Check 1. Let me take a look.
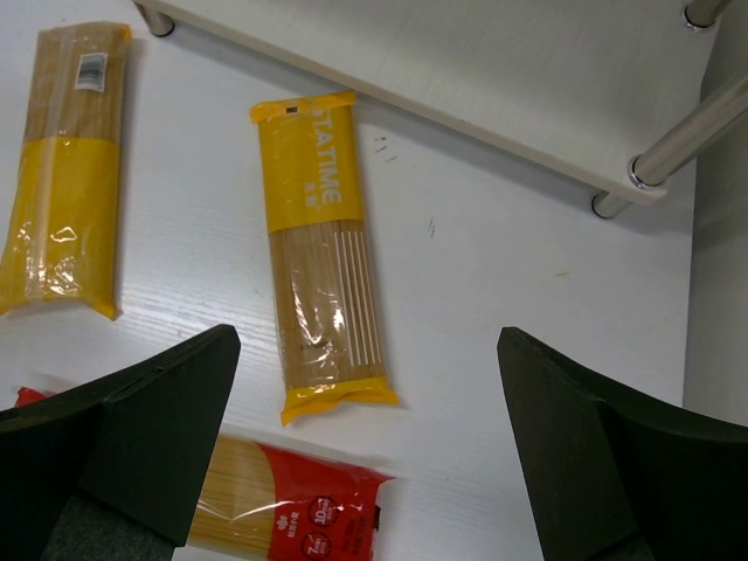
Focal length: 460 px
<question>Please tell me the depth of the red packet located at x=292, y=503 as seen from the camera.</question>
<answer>Roughly 32.0 centimetres.</answer>
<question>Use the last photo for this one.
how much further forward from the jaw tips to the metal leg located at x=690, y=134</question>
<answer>Roughly 17.8 centimetres.</answer>
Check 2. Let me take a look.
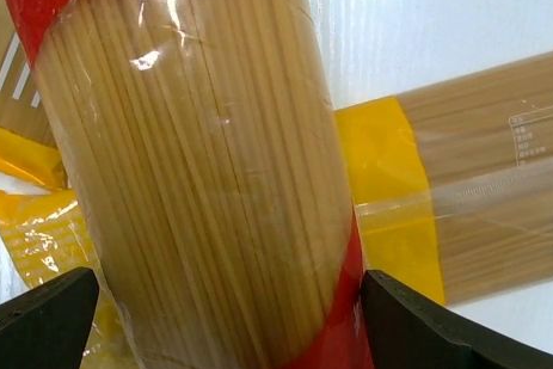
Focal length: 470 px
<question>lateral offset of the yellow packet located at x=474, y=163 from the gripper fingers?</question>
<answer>Right: 8.4 centimetres.</answer>
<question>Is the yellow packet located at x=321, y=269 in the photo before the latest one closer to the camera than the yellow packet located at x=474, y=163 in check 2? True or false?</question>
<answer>False.</answer>
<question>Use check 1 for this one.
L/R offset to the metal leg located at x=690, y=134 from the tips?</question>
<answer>Right: 20.1 centimetres.</answer>
